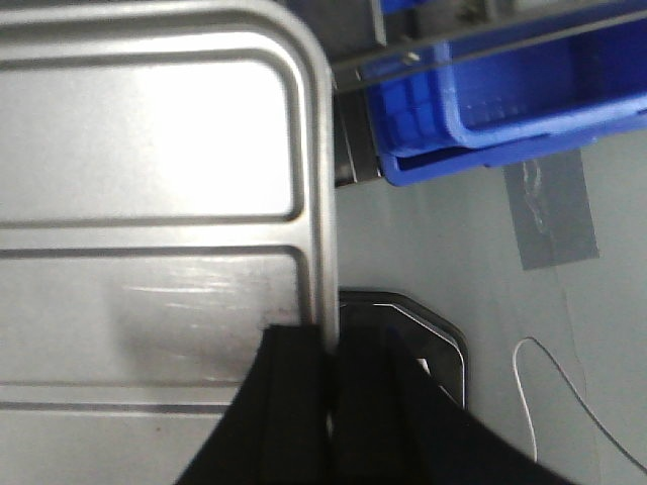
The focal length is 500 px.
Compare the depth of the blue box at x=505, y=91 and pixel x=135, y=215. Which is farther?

blue box at x=505, y=91

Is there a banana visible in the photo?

No, there is no banana visible in the photo.

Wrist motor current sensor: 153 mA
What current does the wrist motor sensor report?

153 mA

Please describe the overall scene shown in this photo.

The photo shows a pale metallic surface with raised rims on the left, beside a grey floor. Blue plastic containers are at the upper right, and a thin pale cable lies at the lower right. A dark, blurred shape, possibly part of the gripper, extends into view from the bottom edge.

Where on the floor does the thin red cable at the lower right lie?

The thin cable on the floor at the lower right is pale rather than red.

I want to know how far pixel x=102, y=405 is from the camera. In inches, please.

5.6

